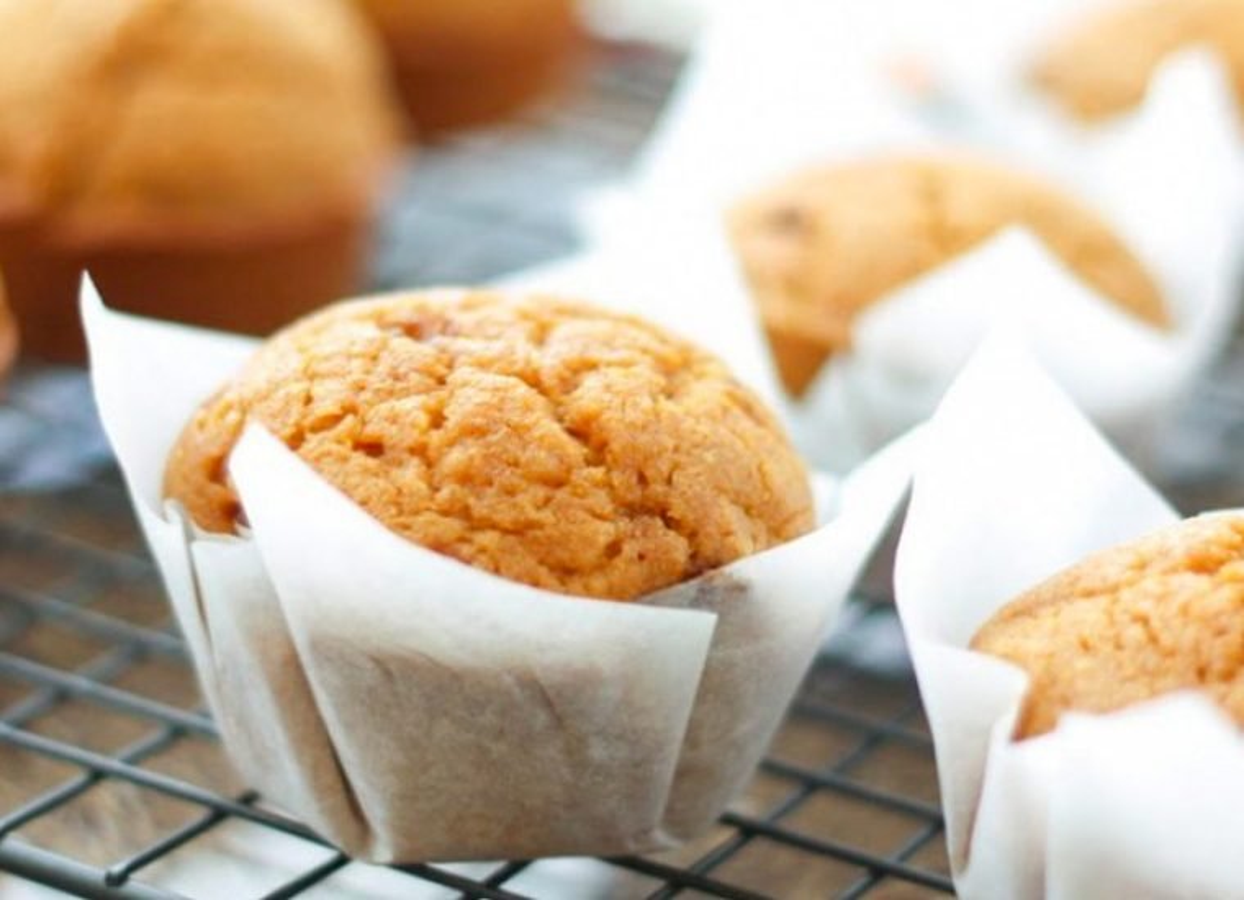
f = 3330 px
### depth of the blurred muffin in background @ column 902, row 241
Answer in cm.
49.8

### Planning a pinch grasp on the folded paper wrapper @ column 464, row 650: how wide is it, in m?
0.074

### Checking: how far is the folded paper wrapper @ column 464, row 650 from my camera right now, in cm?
36.8

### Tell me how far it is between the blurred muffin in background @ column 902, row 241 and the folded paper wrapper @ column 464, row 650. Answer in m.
0.153

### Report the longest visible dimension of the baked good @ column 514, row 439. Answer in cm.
6.9

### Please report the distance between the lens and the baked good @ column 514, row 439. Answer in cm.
37.9

